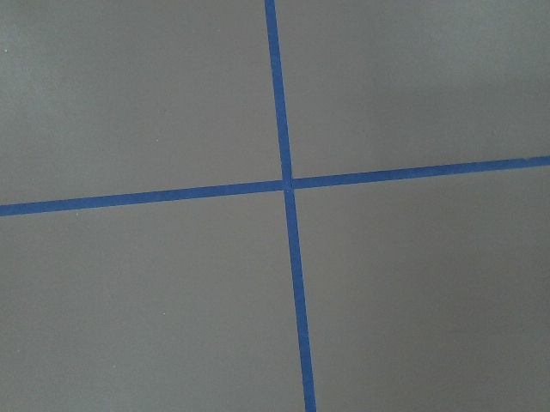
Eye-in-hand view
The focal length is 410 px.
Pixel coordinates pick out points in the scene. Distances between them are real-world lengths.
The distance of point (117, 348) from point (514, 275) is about 37.6 cm.
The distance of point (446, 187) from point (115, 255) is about 31.8 cm.
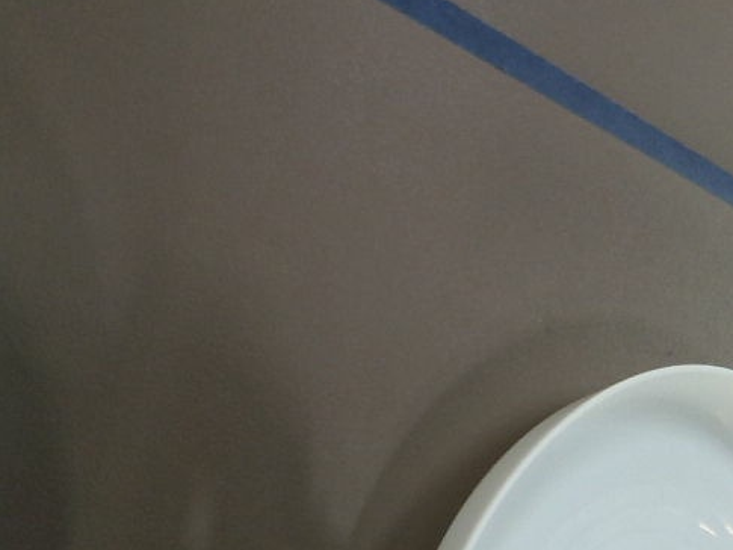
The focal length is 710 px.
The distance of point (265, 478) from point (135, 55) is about 8.7 cm.
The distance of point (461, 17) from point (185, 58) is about 7.3 cm.
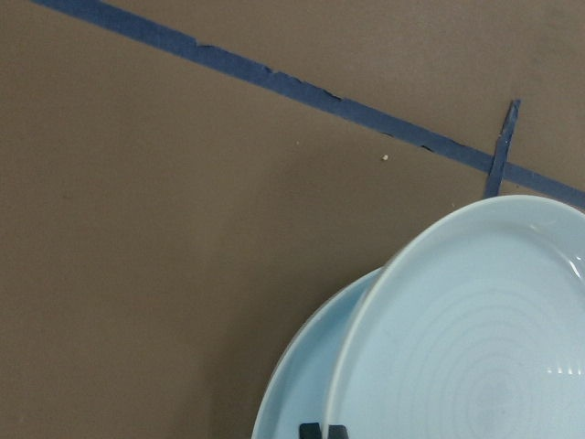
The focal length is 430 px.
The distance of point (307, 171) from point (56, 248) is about 10.6 cm.
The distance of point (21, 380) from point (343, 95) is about 17.4 cm.
